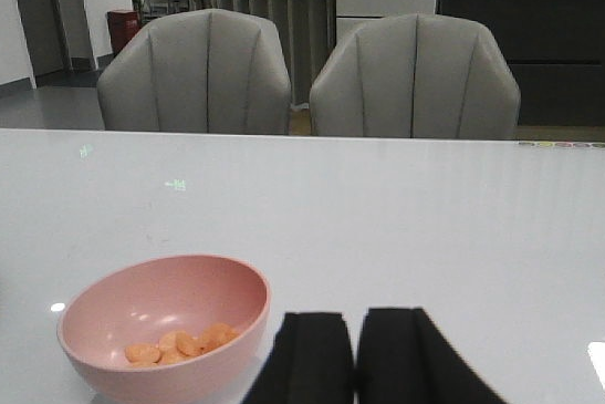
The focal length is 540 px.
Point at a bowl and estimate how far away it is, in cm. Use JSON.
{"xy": [152, 298], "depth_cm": 40.8}
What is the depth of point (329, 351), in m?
0.10
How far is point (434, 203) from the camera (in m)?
0.68
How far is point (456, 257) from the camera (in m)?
0.55
